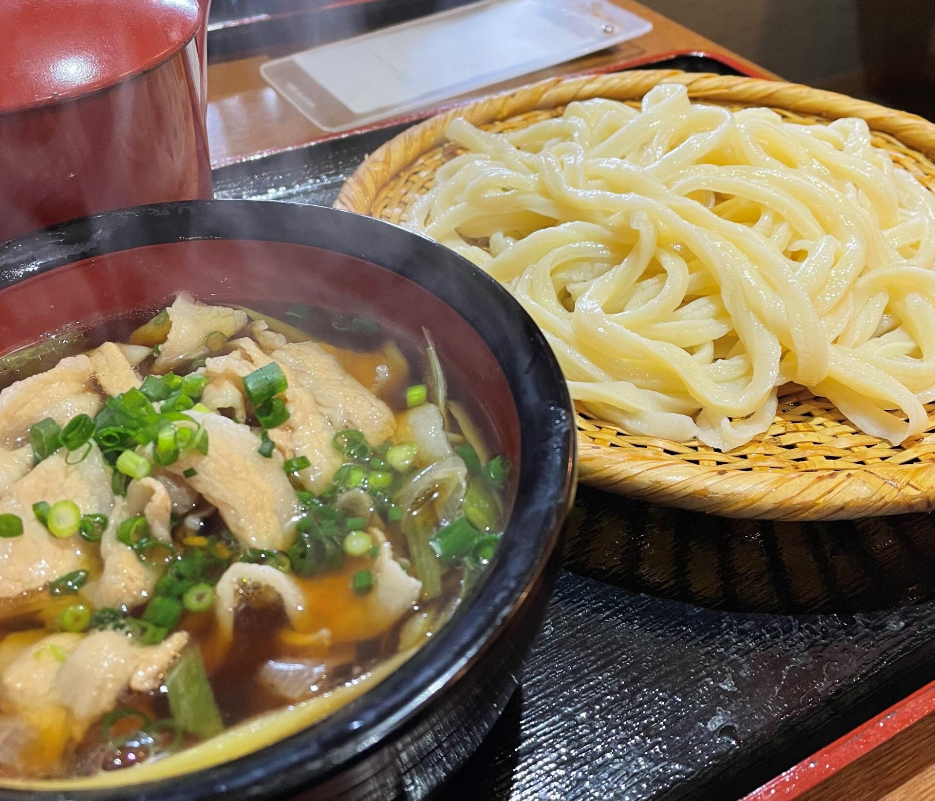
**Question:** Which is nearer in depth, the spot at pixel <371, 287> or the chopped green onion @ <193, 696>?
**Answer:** chopped green onion @ <193, 696>

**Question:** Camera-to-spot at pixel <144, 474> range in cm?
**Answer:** 35.2

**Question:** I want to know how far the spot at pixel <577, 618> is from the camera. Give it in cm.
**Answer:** 41.8

